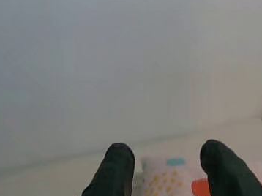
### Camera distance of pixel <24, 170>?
About 94.3 cm.

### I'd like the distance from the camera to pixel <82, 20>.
It's 88.0 cm away.

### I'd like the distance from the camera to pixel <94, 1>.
Roughly 87.9 cm from the viewpoint.

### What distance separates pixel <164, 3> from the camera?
The camera is 95.5 cm from pixel <164, 3>.

